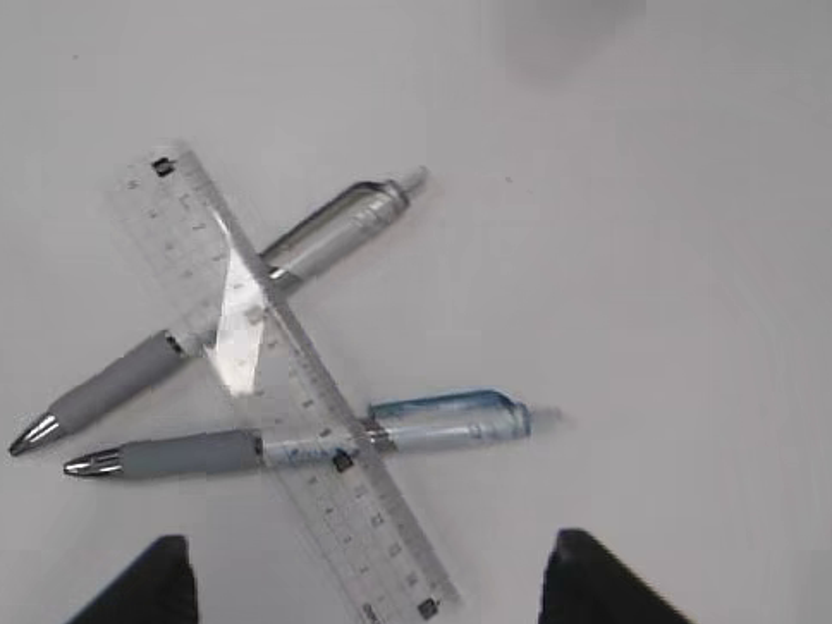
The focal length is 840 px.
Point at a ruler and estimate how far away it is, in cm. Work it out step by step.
Position in the image: (236, 318)
Opposite edges: (243, 419), (326, 369)
Apparent span = sqrt((326 - 243)**2 + (419 - 369)**2) = 97 px
Real span ~ 3.0 cm
Depth = focal length * real span / apparent span = 840 * 3.0 / 97 = 26.0 cm
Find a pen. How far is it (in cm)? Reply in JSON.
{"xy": [334, 231], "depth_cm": 25.7}
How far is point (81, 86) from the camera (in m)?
0.259
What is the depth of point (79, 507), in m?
0.250
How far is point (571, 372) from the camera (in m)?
0.275
